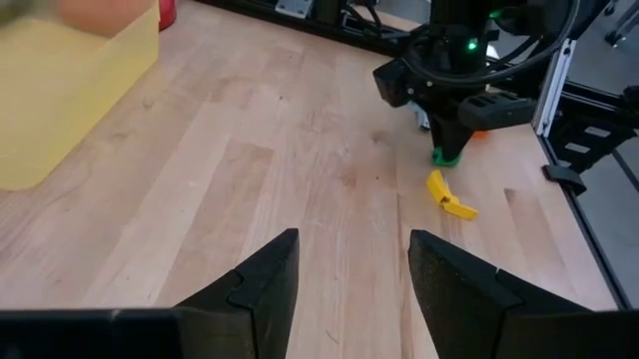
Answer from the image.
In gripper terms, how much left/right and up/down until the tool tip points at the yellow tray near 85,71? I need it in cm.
Correction is 21.6cm to the left and 5.2cm up.
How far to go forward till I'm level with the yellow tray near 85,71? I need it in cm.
19.6cm.
